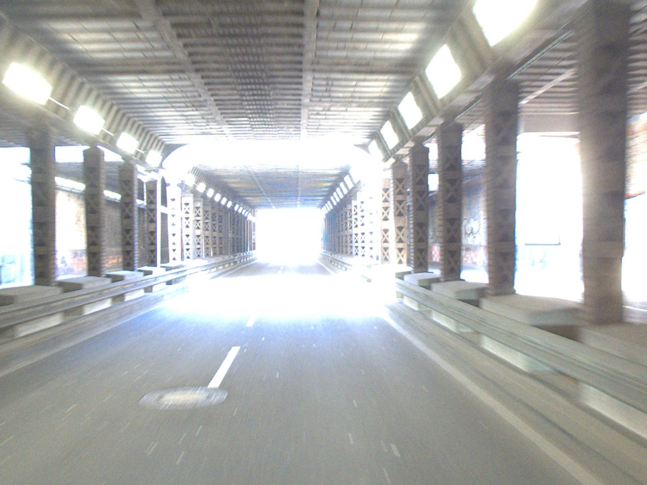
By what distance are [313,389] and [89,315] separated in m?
8.18

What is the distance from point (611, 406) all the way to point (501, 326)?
3.03 metres

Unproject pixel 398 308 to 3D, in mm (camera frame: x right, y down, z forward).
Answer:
(1628, 1352, 15425)

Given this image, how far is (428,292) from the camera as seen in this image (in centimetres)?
1308

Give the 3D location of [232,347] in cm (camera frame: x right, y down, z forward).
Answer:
(-141, 155, 1094)

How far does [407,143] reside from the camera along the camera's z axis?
18401mm

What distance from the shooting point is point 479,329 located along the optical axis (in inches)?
369

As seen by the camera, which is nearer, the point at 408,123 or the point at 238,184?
the point at 408,123

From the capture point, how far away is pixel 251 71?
14140mm

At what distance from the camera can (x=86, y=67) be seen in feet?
44.0

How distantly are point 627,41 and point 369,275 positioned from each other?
17458 millimetres

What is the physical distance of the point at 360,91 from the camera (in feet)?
52.2

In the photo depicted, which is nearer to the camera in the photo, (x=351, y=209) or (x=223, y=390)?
(x=223, y=390)

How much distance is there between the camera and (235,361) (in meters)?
9.53

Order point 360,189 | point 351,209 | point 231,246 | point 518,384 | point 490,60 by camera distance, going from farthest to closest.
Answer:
point 231,246
point 351,209
point 360,189
point 490,60
point 518,384

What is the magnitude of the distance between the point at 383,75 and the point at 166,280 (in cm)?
1116

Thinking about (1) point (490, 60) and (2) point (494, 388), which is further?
(1) point (490, 60)

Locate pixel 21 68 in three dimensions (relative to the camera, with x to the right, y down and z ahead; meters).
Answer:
(-4.81, -2.64, 11.27)

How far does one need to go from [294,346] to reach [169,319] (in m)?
5.51

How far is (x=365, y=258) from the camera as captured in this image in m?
30.3

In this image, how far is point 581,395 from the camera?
638cm

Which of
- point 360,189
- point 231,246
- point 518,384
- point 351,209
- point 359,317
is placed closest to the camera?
point 518,384

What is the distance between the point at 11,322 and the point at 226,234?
38.6 m
